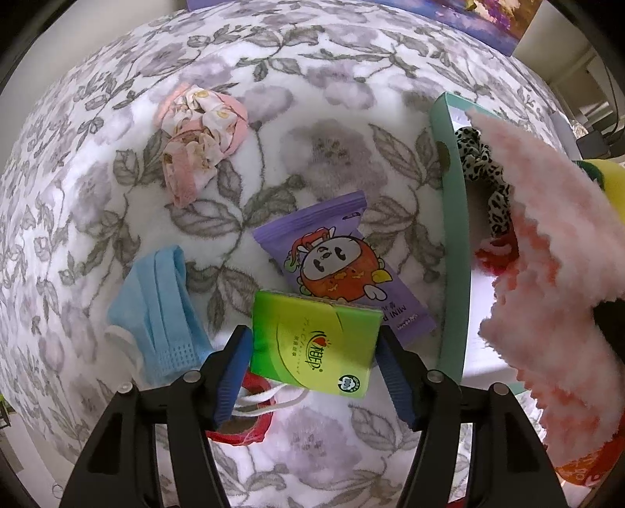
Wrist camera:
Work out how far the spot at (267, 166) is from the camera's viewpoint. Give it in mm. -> 147 mm
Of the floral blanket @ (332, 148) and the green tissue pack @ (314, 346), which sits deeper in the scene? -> the floral blanket
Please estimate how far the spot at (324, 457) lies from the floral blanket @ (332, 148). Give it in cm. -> 21.7 cm
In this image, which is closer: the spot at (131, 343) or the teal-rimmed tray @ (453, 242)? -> the spot at (131, 343)
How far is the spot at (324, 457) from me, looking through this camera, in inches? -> 5.1 in
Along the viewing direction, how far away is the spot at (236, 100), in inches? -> 5.4 in
